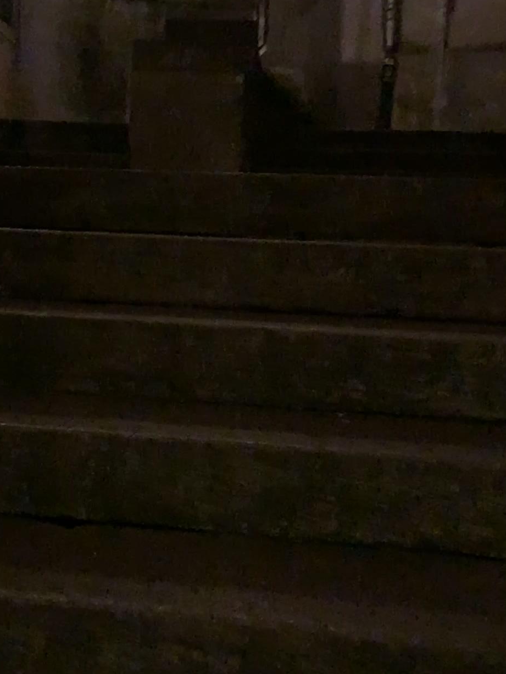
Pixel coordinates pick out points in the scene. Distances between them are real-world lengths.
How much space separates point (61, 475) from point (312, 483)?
44 cm

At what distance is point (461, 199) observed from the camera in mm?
2340

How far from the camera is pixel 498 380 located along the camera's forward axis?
1.73m

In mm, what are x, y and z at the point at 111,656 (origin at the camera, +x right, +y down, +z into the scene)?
(-197, 445, 1192)

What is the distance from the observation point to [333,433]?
154cm

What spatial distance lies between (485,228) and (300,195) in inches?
19.3

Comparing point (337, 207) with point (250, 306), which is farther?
point (337, 207)

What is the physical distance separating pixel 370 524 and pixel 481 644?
1.05ft

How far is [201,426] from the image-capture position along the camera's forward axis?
1574mm

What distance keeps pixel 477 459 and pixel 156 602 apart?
0.61 m

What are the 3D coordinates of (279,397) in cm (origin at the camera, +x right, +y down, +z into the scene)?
(5, 12, 176)

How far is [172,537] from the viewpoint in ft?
4.78

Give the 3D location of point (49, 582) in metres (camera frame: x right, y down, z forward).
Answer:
(-0.30, 0.36, 1.24)

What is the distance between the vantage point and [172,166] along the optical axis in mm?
3851

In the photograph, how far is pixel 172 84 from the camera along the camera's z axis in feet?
12.6

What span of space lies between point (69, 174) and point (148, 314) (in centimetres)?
80

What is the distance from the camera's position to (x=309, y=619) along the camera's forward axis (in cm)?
120

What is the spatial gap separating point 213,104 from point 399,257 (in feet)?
6.52

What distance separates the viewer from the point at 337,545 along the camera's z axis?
1.45m
